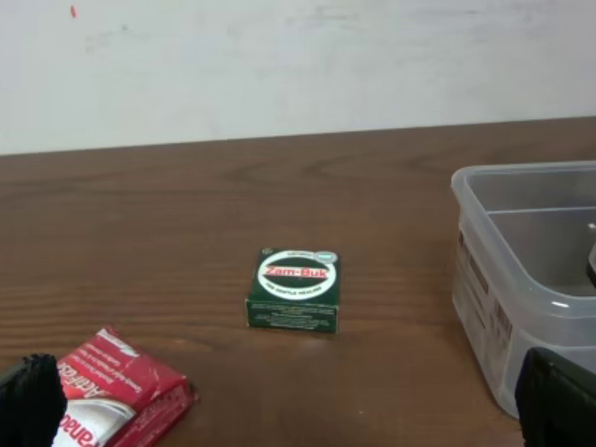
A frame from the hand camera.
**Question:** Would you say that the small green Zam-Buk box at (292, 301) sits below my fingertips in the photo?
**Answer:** no

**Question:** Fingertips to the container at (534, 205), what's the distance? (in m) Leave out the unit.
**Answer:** 0.285

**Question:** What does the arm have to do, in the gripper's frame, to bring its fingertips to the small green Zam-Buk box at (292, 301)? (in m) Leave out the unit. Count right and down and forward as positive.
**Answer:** [0.010, 0.126, 0.189]

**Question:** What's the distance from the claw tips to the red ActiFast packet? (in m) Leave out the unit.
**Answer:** 0.183

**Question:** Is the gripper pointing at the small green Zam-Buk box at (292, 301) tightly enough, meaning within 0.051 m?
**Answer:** no

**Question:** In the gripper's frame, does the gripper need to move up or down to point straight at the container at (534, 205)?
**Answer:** down

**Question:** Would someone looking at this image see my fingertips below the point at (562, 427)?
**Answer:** no

